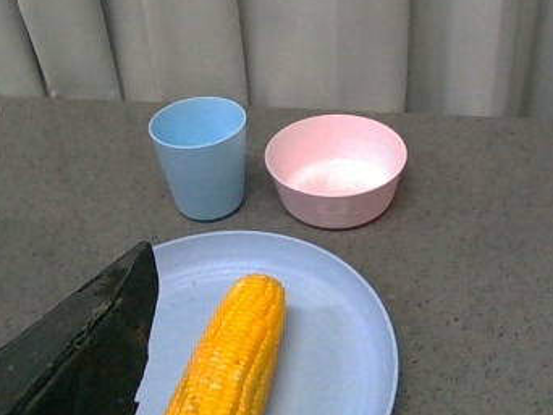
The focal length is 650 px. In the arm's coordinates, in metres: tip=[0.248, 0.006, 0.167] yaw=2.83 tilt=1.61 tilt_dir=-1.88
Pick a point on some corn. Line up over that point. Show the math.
Corn: at (212, 388)
Where the gripper would land: below the image
Error right in the image ≈ -0.090 m
Error up in the image ≈ 0.156 m
Image right, in the arm's axes = (cos(yaw), sin(yaw)) = (cos(2.83), sin(2.83)) = (-0.952, 0.307)
Image up, in the arm's axes = (-sin(yaw), cos(yaw)) = (-0.307, -0.952)
Move = error right × image right + error up × image up = -0.090 × (-0.952, 0.307) + 0.156 × (-0.307, -0.952) = (0.038, -0.176) m
Target = tip + move = (0.248, 0.006) + (0.038, -0.176) = (0.286, -0.170) m
Length of the move = √(0.038² + (-0.176)²) = 0.180 m
Lined up before moving (within 0.02 m)? 0.180 ≥ 0.02, so no
